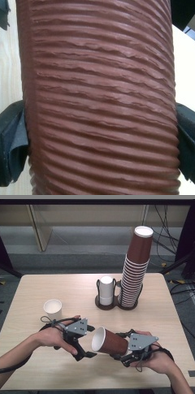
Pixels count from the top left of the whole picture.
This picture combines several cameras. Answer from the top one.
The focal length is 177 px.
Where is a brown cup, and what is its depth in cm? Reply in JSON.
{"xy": [97, 101], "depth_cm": 5.6}
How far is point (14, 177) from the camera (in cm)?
6.9
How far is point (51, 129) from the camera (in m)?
0.059
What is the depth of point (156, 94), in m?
0.062
